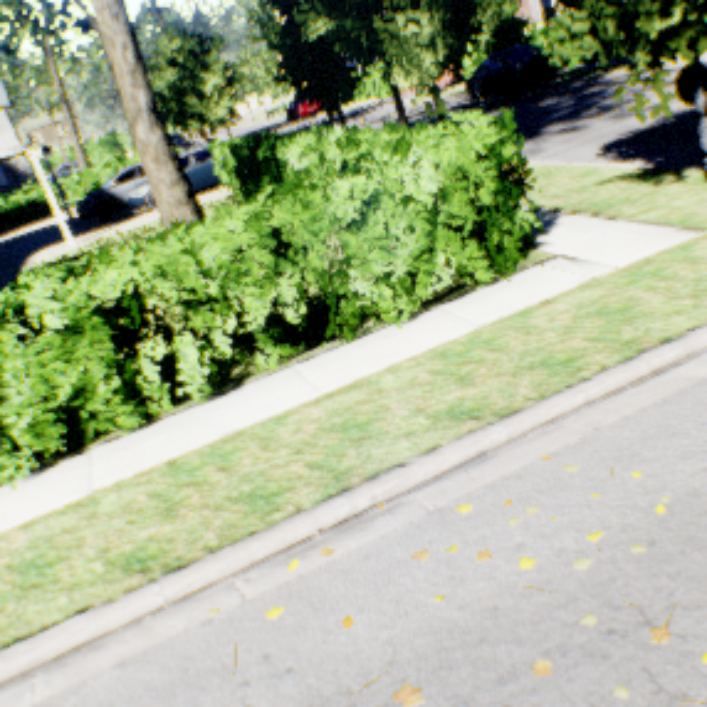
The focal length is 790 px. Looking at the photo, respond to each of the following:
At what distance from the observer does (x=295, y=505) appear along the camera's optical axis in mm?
5804

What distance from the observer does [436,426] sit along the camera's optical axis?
20.5 ft

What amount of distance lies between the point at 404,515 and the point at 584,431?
4.82 ft

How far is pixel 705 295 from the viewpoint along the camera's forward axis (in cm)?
699

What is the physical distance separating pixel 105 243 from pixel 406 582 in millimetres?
21811

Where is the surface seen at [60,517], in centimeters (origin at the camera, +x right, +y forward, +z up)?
(-247, 687, -139)

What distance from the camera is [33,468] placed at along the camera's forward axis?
26.8 ft

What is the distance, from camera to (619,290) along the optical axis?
7741mm

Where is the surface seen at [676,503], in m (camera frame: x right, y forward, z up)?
(1.92, 4.63, -0.88)

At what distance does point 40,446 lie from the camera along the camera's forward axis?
313 inches

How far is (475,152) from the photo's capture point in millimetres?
9421

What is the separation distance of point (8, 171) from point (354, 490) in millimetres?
69824

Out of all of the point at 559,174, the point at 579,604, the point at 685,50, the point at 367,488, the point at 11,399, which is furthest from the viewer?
the point at 559,174

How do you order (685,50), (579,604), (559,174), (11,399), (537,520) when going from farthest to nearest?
(559,174), (685,50), (11,399), (537,520), (579,604)

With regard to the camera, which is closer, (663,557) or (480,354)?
(663,557)

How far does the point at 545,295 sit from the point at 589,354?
179cm

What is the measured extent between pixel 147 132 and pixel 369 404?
8791 mm

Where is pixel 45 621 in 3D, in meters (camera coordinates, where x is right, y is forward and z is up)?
(-2.04, 5.41, -1.79)

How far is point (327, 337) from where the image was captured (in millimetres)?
8987

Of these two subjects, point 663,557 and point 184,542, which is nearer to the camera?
point 663,557

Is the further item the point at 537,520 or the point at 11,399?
the point at 11,399

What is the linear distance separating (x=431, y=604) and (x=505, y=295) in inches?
189

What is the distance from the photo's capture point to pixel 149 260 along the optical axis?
26.7 feet
